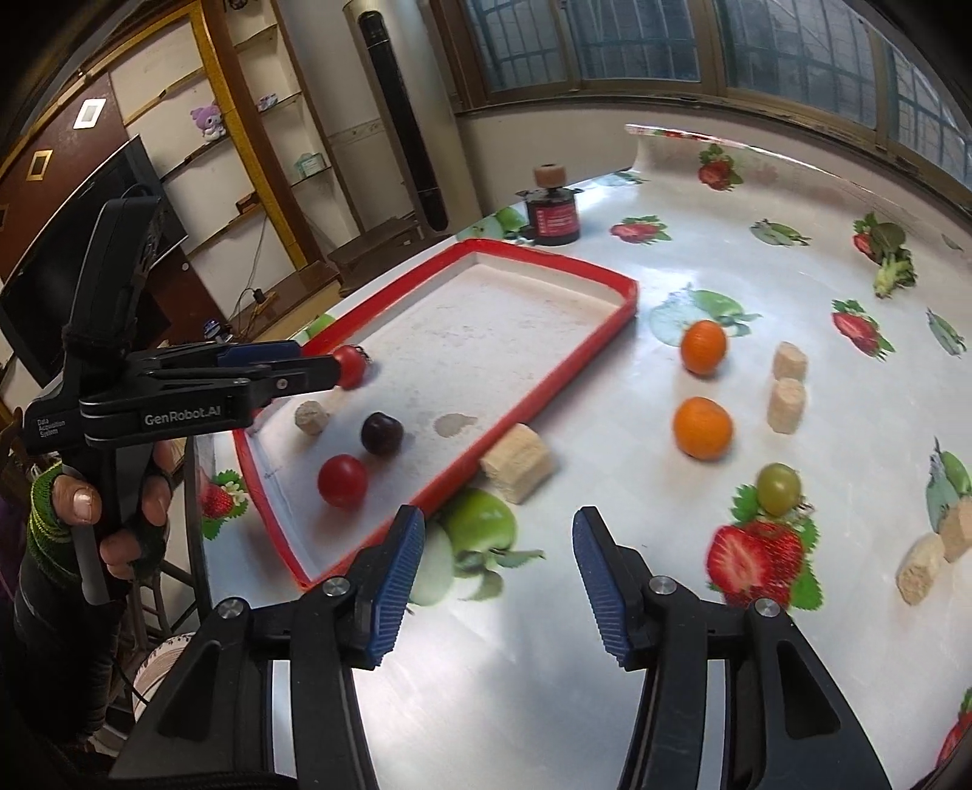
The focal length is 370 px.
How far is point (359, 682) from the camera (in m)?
0.149
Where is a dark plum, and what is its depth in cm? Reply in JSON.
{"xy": [382, 433], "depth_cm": 22.5}
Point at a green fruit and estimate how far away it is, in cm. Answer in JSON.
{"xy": [778, 488], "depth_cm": 14.6}
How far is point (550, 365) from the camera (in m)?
0.258
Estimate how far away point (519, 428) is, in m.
0.199
